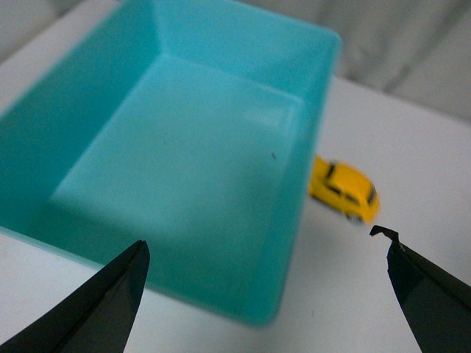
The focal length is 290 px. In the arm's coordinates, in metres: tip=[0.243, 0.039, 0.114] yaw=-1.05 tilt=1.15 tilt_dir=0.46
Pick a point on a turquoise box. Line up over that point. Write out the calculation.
Turquoise box: at (177, 147)
Going straight down, the gripper lands at: (209, 331)
Gap right in the image: about -0.052 m
Gap up in the image: about 0.201 m
Image right, in the arm's axes = (cos(yaw), sin(yaw)) = (cos(-1.05), sin(-1.05)) = (0.498, -0.867)
Image up, in the arm's axes = (-sin(yaw), cos(yaw)) = (0.867, 0.498)
Move = gap right * image right + gap up * image up = -0.052 * (0.498, -0.867) + 0.201 * (0.867, 0.498) = (0.148, 0.145) m
Goal = tip + move = (0.243, 0.039) + (0.148, 0.145) = (0.391, 0.184) m
Length of the move = sqrt(0.148^2 + 0.145^2) = 0.207 m
Lined up to begin with (within 0.02 m)? 0.207 >= 0.02, so no
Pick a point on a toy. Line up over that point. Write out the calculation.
Toy: at (344, 190)
Going straight down, the gripper lands at: (209, 331)
Gap right in the image: about 0.130 m
Gap up in the image: about 0.133 m
Image right, in the arm's axes = (cos(yaw), sin(yaw)) = (cos(-1.05), sin(-1.05)) = (0.498, -0.867)
Image up, in the arm's axes = (-sin(yaw), cos(yaw)) = (0.867, 0.498)
Move = gap right * image right + gap up * image up = 0.130 * (0.498, -0.867) + 0.133 * (0.867, 0.498) = (0.180, -0.046) m
Goal = tip + move = (0.243, 0.039) + (0.180, -0.046) = (0.423, -0.007) m
Length of the move = sqrt(0.180^2 + (-0.046)^2) = 0.186 m
Lined up to begin with (within 0.02 m)? 0.186 >= 0.02, so no
